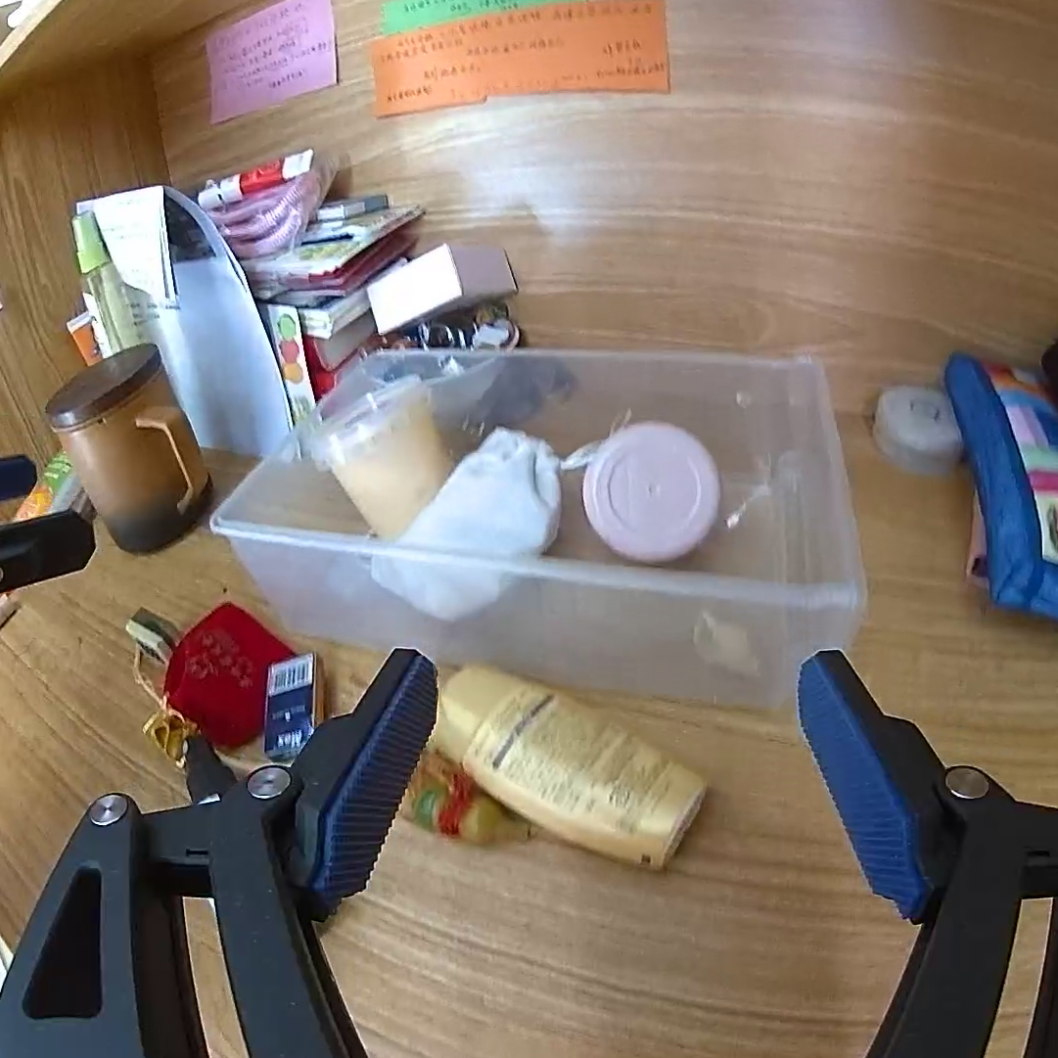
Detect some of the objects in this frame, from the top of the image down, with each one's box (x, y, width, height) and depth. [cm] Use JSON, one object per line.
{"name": "brown mug", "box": [46, 345, 165, 208], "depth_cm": 26.1}
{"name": "clear plastic bin", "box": [211, 351, 655, 355], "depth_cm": 27.7}
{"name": "plastic cup", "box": [314, 380, 139, 159], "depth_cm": 26.5}
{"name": "pink round container", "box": [583, 422, 137, 142], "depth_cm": 26.2}
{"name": "white cloth", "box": [372, 429, 189, 192], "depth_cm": 26.3}
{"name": "red pouch", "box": [164, 604, 131, 146], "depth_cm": 21.8}
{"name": "small blue box", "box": [264, 653, 57, 110], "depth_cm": 21.5}
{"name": "beige lotion bottle", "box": [431, 667, 275, 202], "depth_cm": 18.8}

